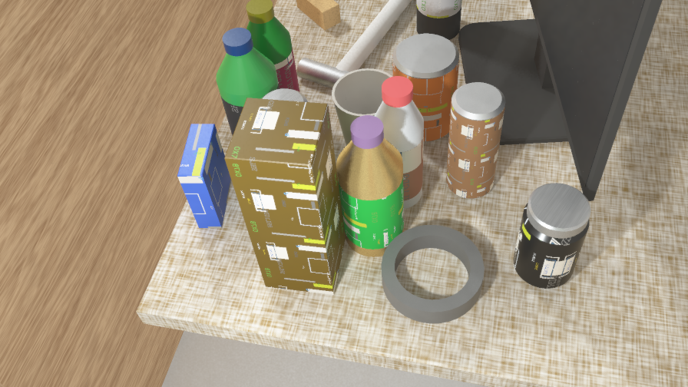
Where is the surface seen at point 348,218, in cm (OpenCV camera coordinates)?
(0.4, 2.5, 70.5)

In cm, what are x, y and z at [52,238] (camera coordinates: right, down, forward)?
(-46.2, 7.1, 110.1)

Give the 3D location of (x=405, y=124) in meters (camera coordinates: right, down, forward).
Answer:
(0.060, -0.068, 0.680)

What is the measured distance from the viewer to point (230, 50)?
715 millimetres

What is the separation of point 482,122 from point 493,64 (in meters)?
0.247

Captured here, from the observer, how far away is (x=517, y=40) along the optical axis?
0.921 m

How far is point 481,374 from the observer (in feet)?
2.148

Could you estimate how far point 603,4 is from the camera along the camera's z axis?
1.922ft

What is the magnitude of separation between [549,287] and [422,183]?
0.612 feet

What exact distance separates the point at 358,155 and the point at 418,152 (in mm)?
99

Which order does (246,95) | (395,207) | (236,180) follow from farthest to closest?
(246,95), (395,207), (236,180)

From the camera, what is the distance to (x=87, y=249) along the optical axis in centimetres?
120.3

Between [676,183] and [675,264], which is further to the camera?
[676,183]

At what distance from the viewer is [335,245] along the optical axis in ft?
2.298

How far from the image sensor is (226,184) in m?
0.796

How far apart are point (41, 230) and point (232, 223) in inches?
17.62

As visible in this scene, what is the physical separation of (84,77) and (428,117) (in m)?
0.623

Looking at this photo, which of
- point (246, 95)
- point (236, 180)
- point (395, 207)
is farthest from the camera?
point (246, 95)

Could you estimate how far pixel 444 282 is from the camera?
0.715 m

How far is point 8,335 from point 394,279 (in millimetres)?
651

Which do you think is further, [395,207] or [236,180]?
[395,207]

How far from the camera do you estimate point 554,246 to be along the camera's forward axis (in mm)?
636
